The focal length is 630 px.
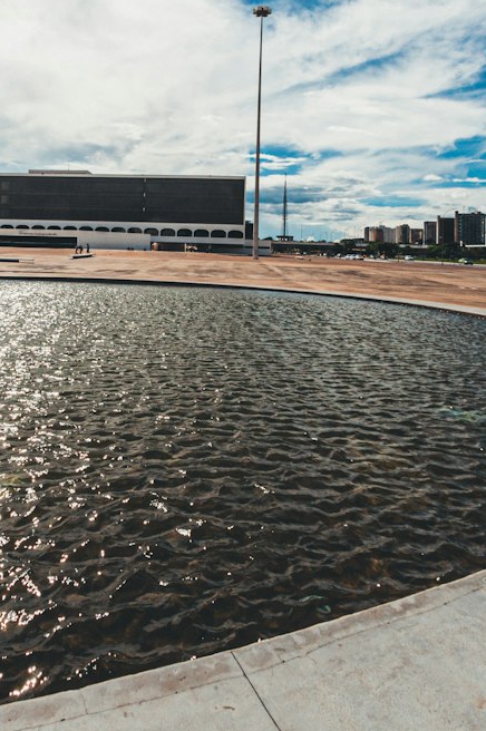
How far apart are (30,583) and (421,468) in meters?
4.98

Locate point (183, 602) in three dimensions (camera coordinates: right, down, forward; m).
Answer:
(-0.52, 1.78, 5.48)

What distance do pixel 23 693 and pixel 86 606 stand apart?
0.97 m

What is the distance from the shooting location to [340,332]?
19.4m

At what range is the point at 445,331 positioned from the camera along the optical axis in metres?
20.5

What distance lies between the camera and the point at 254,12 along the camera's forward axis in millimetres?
62403

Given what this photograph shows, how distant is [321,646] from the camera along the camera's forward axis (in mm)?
4728

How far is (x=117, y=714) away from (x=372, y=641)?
176cm

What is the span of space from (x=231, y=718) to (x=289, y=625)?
1300 millimetres

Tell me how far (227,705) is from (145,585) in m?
1.68

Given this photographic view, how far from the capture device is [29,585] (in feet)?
18.2

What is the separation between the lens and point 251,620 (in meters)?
5.32

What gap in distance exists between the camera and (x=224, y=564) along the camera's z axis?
6.02m

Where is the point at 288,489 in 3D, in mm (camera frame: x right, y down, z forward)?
(449, 1284, 7672)

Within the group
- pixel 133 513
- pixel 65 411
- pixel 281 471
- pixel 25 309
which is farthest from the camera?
pixel 25 309

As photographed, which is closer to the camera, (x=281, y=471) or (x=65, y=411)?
(x=281, y=471)

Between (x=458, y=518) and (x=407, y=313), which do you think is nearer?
(x=458, y=518)

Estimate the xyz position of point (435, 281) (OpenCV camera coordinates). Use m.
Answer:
(12.31, -5.91, 42.59)

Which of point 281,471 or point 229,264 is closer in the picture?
point 281,471

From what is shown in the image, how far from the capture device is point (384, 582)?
597 cm

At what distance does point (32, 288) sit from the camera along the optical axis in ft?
96.6

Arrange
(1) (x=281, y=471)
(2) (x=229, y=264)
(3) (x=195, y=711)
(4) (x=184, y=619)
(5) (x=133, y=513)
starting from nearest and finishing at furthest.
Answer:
1. (3) (x=195, y=711)
2. (4) (x=184, y=619)
3. (5) (x=133, y=513)
4. (1) (x=281, y=471)
5. (2) (x=229, y=264)

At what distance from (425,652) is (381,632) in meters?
0.30
